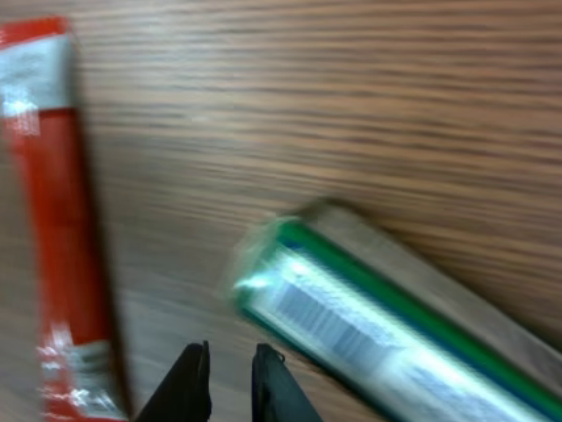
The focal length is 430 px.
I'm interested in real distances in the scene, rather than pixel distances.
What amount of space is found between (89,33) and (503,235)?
0.451ft

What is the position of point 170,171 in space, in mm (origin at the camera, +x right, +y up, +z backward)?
(-36, 13, -134)

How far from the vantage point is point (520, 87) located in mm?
100

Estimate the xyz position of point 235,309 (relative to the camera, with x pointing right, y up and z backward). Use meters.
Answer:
(-0.015, -0.031, -0.134)

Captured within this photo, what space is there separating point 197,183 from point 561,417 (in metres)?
0.10

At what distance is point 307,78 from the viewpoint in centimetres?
11.5

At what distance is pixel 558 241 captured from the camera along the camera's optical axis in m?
0.10

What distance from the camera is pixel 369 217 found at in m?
0.12

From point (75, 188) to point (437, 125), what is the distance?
0.12 metres

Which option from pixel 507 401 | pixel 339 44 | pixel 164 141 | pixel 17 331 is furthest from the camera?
pixel 17 331

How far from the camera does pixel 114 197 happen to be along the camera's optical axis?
0.472ft

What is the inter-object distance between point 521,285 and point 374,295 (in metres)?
0.04

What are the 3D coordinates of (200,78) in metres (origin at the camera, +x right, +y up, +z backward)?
(-0.024, 0.040, -0.125)

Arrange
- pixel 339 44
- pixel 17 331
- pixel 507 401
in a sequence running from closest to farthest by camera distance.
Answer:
pixel 507 401, pixel 339 44, pixel 17 331

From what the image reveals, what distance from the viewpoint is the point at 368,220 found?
0.12 m

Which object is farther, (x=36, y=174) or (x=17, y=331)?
(x=17, y=331)

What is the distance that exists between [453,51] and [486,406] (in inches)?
2.96

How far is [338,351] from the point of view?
0.09 meters

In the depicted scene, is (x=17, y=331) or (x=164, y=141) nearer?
(x=164, y=141)

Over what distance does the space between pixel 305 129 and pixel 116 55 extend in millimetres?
69

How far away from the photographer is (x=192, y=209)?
13.4cm

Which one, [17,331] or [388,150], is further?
[17,331]

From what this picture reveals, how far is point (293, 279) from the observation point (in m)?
0.09
